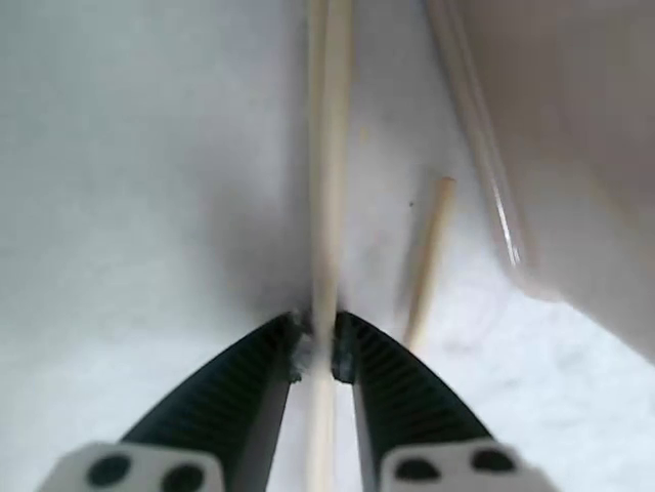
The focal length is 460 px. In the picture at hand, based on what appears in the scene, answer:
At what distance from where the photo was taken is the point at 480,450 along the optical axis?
0.079 metres

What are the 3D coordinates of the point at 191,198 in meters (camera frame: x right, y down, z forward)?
(-0.042, -0.014, 0.133)

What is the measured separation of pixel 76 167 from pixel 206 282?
48 mm

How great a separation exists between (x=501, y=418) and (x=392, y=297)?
0.061 m

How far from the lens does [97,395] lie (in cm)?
14.9

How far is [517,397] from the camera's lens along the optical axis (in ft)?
0.529

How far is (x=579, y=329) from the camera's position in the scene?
0.156 m

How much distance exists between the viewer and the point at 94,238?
0.438 feet

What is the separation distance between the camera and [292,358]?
124 mm

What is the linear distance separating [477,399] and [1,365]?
0.154 meters

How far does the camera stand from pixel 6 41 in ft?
0.380

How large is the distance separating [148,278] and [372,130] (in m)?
0.079

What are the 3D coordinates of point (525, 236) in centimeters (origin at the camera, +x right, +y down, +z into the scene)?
(5.9, -0.3, 14.6)

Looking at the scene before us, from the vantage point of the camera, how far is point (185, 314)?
0.474ft

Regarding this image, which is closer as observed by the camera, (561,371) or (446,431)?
(446,431)

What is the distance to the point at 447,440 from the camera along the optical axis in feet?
0.278

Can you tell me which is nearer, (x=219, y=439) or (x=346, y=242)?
(x=219, y=439)

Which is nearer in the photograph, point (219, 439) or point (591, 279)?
point (219, 439)

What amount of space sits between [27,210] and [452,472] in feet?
0.417

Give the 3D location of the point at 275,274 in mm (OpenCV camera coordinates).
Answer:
(-20, 9, 145)

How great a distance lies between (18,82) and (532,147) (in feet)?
0.465
